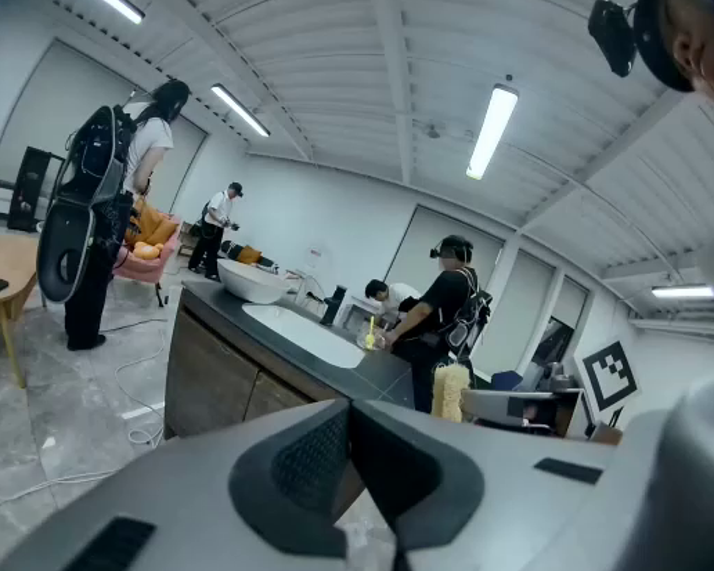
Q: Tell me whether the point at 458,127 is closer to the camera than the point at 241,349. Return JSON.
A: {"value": false}
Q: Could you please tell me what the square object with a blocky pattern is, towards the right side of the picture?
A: It is a black-and-white fiducial marker board.
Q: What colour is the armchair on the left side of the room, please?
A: The armchair is pink.
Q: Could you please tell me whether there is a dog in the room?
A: No, there isn't.
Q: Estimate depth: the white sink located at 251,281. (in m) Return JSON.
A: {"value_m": 0.63}
